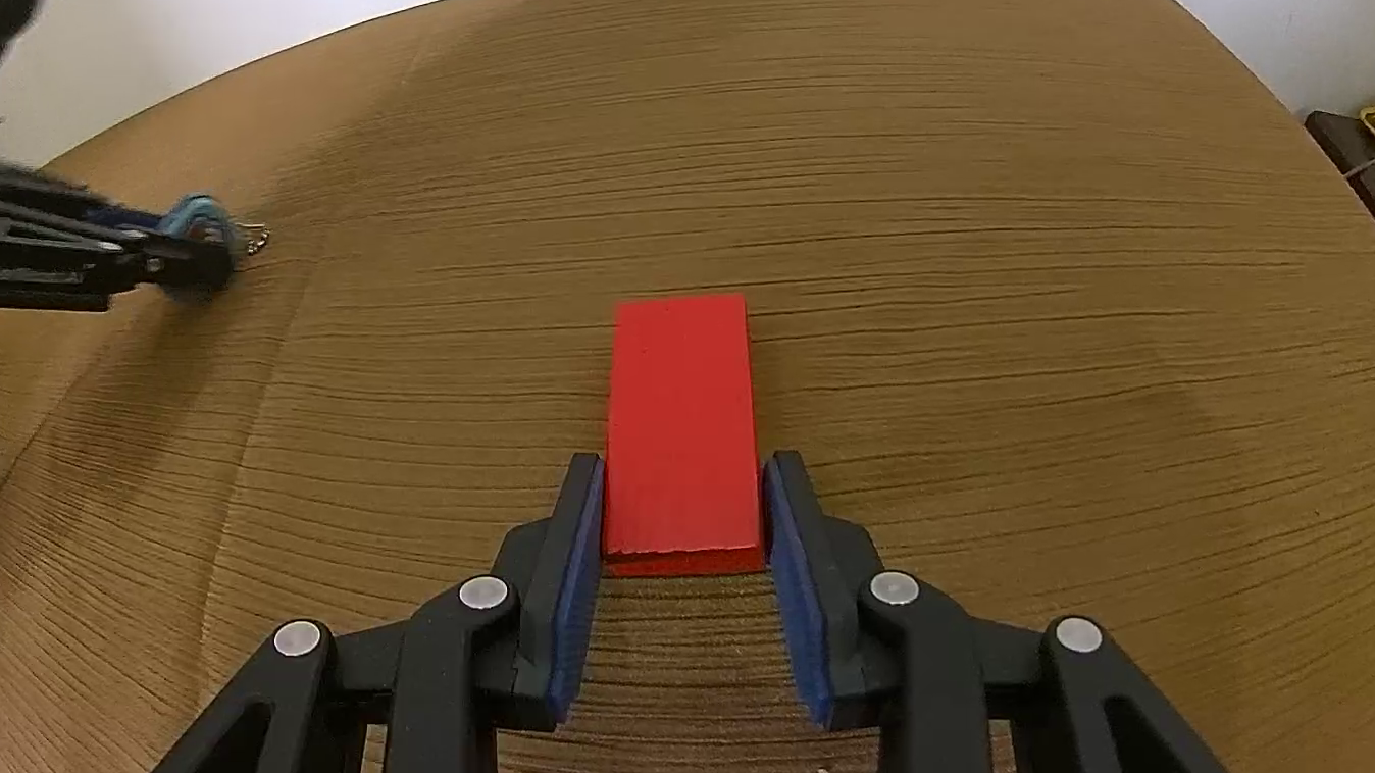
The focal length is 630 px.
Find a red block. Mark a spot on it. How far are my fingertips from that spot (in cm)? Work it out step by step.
Where the fingertips would meet: at (678, 477), depth ≈ 12.9 cm
Red block: at (682, 459), depth ≈ 12.4 cm
Ahead = object depth - fingertip depth = 12.4 - 12.9 = -0.5 cm
Right of the fingertips ≈ 0.1 cm
Down from the fingertips ≈ -0.5 cm
Straight-line distance = √(ahead² + right² + down²) = √((-0.5)² + 0.1² + (-0.5)²) = 0.7 cm
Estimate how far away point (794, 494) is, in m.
0.105
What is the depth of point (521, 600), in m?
0.081
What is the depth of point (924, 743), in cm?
5.0
